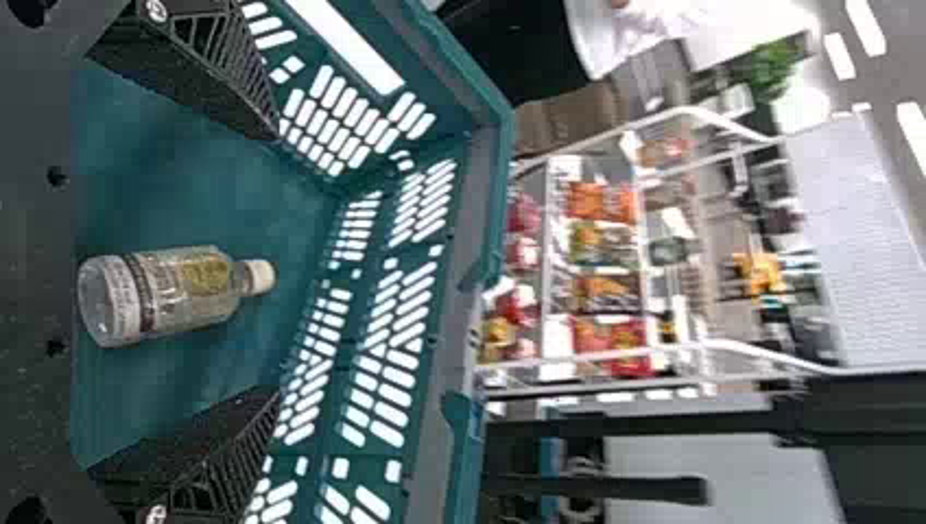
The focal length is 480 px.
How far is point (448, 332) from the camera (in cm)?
33.4
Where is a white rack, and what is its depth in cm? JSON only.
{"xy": [754, 352], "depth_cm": 100.8}
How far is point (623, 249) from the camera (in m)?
1.467
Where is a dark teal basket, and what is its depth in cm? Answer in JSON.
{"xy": [494, 184], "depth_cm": 38.5}
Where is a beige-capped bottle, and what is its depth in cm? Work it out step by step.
Location: (180, 293)
Edges: (171, 250), (180, 330)
Apparent span = sqrt((180 - 171)^2 + (330 - 250)^2) = 81 px
True span: about 6.1 cm
Depth = focal length * true span / apparent span = 480 * 6.1 / 81 = 36.1 cm
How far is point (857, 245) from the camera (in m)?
1.124
